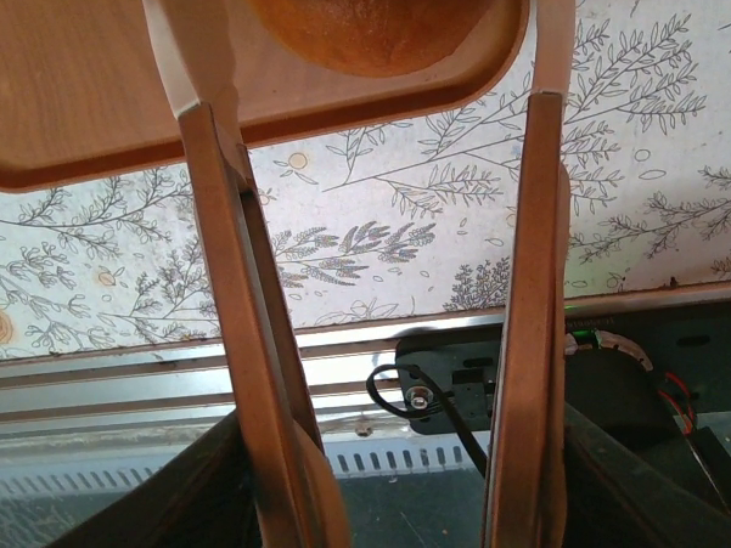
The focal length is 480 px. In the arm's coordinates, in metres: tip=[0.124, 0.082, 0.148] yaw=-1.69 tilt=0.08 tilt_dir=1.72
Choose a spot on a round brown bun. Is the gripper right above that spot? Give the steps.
Round brown bun: pixel (363, 20)
Where the gripper would land: (420, 184)
Error right in the picture: about -0.017 m
Error up in the picture: about 0.071 m
Picture right, in the arm's axes = (cos(yaw), sin(yaw)) = (cos(-1.69), sin(-1.69)) = (-0.119, -0.993)
Picture up, in the arm's axes = (-sin(yaw), cos(yaw)) = (0.993, -0.119)
Move = error right * picture right + error up * picture up = -0.017 * (-0.119, -0.993) + 0.071 * (0.993, -0.119) = (0.073, 0.008) m
Goal = tip + move = (0.124, 0.082) + (0.073, 0.008) = (0.197, 0.090) m
Length of the move = sqrt(0.073^2 + 0.008^2) = 0.073 m
Lined up (within 0.02 m)? 0.073 >= 0.02, so no
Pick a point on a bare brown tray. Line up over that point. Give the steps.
Bare brown tray: pixel (85, 111)
Where the gripper would land: (420, 184)
Error right in the picture: about -0.151 m
Error up in the picture: about 0.037 m
Picture right, in the arm's axes = (cos(yaw), sin(yaw)) = (cos(-1.69), sin(-1.69)) = (-0.119, -0.993)
Picture up, in the arm's axes = (-sin(yaw), cos(yaw)) = (0.993, -0.119)
Move = error right * picture right + error up * picture up = -0.151 * (-0.119, -0.993) + 0.037 * (0.993, -0.119) = (0.055, 0.146) m
Goal = tip + move = (0.124, 0.082) + (0.055, 0.146) = (0.179, 0.228) m
Length of the move = sqrt(0.055^2 + 0.146^2) = 0.156 m
Already lined up (within 0.02 m)? 0.156 >= 0.02, so no
